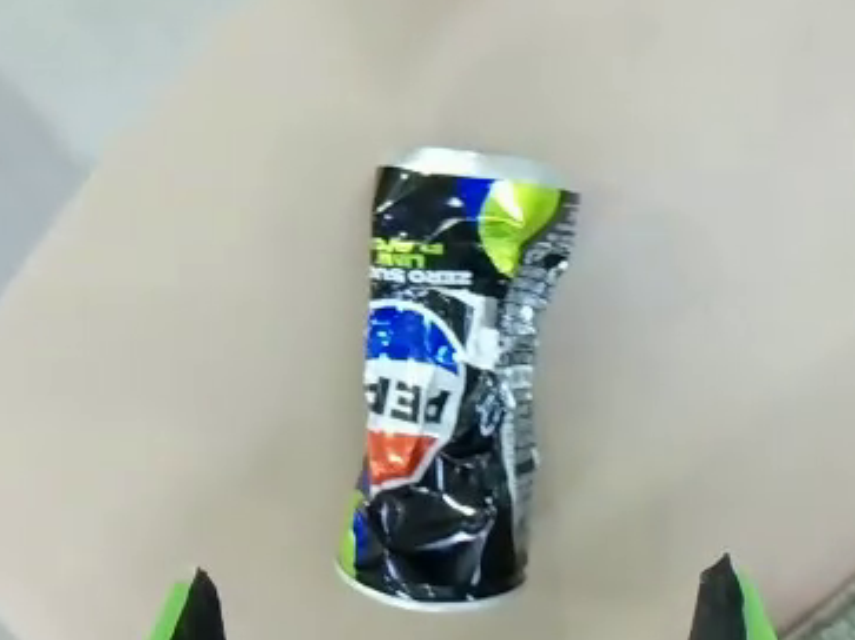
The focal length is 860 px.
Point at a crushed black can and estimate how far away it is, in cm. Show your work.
Pixel: (472, 245)
Opposite edges: (430, 609), (480, 153)
Apparent size = √((480 − 430)² + (609 − 153)²) = 459 px
Physical size ≈ 10.8 cm
Depth = focal length × physical size ÷ apparent size = 860 × 10.8 ÷ 459 = 20.2 cm
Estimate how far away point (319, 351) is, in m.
0.248
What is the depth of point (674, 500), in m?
0.241
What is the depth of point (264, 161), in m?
0.242
